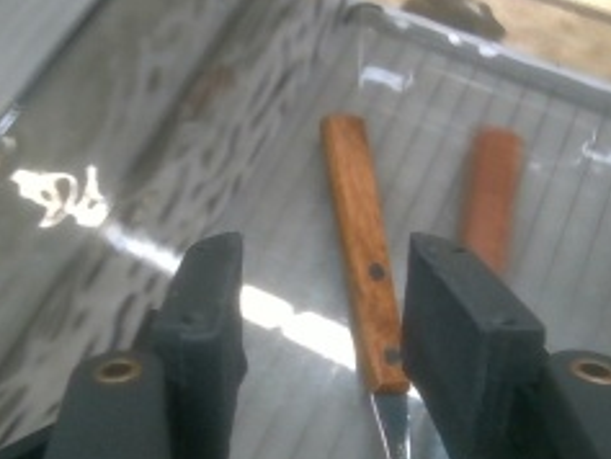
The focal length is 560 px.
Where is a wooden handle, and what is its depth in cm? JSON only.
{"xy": [377, 318], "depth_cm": 18.0}
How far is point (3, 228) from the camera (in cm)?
15.2
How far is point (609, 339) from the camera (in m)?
0.184
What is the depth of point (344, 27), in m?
0.233
